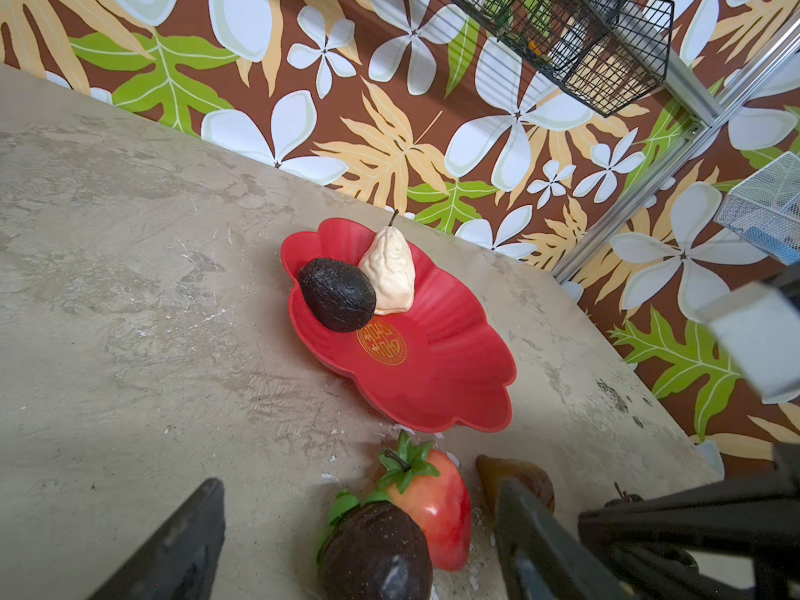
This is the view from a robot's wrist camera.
Is the gripper pointing at the beige pear at pixel (385,263) tightly enough, meaning within 2 cm? No.
Is the gripper pointing at the dark avocado at pixel (340,296) tightly enough, meaning within 2.5 cm? No.
left or right of the jaws: the red scalloped fruit bowl at pixel (427,362) Right.
How far do the fingertips need to slide left or right to match up with the brownish fruit at pixel (497,469) in cm? Right 11.4 cm.
Along the tool's pointing axis, how far past the tip is the dark avocado at pixel (340,296) in cm? 21.7 cm.
